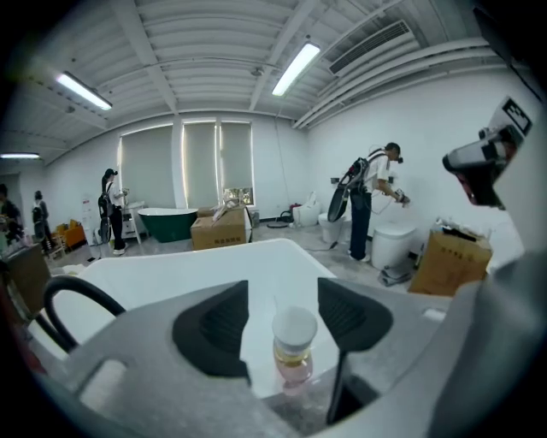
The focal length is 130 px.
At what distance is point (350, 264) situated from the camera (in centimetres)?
164.3

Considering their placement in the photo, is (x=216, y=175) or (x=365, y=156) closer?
(x=365, y=156)

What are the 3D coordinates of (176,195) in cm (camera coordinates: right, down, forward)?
(-249.0, -52.1, 264.5)

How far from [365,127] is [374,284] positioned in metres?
2.799

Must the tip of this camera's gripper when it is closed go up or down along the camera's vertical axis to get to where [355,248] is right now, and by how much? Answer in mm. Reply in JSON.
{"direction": "down", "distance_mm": 400}

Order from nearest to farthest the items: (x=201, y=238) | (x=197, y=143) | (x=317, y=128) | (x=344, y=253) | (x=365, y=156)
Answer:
(x=201, y=238) → (x=344, y=253) → (x=365, y=156) → (x=197, y=143) → (x=317, y=128)

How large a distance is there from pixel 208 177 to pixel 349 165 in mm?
3348

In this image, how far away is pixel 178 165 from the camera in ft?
8.337

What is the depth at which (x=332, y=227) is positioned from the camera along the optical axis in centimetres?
211.0

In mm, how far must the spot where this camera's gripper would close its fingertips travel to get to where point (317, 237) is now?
2538

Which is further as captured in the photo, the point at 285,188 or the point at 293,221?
the point at 285,188

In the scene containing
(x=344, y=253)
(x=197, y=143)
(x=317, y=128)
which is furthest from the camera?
(x=317, y=128)

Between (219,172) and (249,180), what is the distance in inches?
31.23

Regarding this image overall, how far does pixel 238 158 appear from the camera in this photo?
309.4 cm

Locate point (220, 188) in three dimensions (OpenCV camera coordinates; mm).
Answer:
(-1485, -716, 3064)

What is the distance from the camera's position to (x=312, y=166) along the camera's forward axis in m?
3.683

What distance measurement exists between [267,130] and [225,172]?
1.669 metres

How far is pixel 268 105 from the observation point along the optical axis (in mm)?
2807

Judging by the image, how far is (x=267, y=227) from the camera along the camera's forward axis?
306.7 cm

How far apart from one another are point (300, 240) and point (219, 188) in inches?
92.10

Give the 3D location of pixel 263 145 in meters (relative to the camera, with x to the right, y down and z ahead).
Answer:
(-0.412, -1.963, 3.245)

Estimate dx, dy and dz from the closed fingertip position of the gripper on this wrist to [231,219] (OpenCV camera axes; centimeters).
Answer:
(-66.5, -1.8, 161.1)

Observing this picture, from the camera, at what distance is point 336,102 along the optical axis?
2.063 m

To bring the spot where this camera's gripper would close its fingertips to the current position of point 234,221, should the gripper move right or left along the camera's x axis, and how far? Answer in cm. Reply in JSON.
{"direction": "left", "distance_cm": 61.5}

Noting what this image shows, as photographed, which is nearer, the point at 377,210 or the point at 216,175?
the point at 377,210

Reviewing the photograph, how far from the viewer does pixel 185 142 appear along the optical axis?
2526 mm

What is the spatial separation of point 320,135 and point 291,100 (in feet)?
3.983
